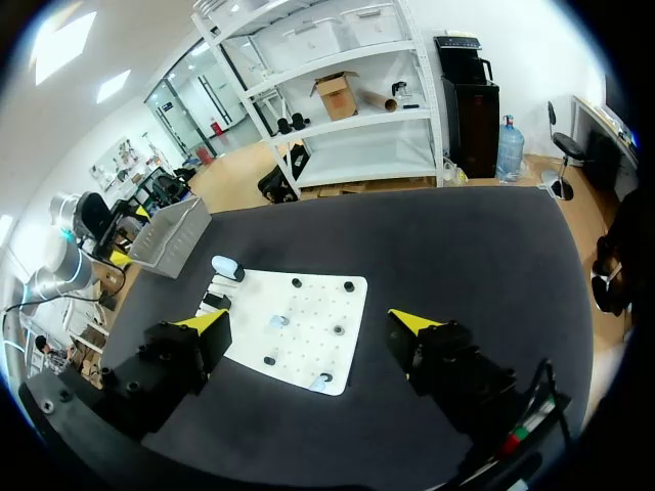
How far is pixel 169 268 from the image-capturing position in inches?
17.77

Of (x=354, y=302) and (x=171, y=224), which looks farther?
(x=171, y=224)

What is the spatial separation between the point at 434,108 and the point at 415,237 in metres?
1.064

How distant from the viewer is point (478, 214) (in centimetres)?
27.7

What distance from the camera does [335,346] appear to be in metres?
0.240

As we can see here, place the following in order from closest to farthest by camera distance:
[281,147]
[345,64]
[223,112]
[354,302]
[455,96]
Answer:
[354,302] < [455,96] < [345,64] < [281,147] < [223,112]

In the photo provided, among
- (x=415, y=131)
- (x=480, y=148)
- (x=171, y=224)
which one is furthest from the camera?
(x=415, y=131)

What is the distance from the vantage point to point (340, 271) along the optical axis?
12.37 inches

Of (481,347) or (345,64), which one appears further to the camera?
(345,64)

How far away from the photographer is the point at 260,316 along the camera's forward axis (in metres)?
0.305

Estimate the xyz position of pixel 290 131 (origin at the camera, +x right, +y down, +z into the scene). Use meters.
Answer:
(-0.173, -0.749, 1.376)

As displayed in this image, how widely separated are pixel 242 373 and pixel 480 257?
14.77 inches

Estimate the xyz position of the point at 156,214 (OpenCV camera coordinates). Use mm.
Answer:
(-609, -93, 665)

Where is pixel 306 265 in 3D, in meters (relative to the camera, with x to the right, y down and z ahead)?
(-0.014, 0.043, 0.345)

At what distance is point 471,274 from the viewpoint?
229 millimetres

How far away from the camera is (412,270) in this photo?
270mm

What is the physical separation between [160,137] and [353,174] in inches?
156.80

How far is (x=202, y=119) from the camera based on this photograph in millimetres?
3282

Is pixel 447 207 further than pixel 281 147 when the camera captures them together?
No

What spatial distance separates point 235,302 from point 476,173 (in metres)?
1.641

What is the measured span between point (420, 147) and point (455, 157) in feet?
1.009

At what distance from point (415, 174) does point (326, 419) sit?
4.790ft

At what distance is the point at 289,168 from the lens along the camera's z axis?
5.350 ft
